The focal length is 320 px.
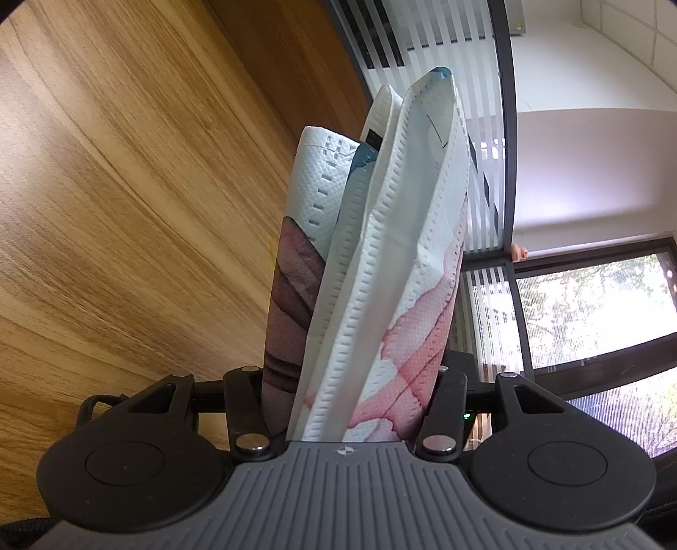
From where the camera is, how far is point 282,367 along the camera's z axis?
0.083 meters

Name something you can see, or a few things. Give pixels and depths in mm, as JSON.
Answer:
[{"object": "folded shopping bag", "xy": [377, 262], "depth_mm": 76}]

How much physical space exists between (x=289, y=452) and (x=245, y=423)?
0.049 feet

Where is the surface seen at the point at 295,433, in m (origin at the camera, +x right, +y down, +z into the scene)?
(-0.012, 0.037, 0.071)

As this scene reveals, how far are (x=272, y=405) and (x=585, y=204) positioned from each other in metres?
2.109

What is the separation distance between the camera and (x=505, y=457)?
0.178 feet

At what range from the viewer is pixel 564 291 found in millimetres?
1658

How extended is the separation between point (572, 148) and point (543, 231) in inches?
23.72

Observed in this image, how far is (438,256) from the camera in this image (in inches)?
3.05

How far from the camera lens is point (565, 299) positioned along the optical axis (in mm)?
1650

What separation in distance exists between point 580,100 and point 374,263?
1.812m

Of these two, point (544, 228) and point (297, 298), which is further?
point (544, 228)

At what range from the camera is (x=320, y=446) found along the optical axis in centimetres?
6.5

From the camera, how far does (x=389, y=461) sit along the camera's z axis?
5.8 cm

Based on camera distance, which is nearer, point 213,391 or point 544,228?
point 213,391

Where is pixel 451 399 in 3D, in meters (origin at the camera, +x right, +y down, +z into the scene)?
(0.030, 0.033, 0.080)

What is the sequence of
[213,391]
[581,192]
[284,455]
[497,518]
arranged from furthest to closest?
[581,192]
[213,391]
[284,455]
[497,518]

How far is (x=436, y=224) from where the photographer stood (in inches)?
3.00
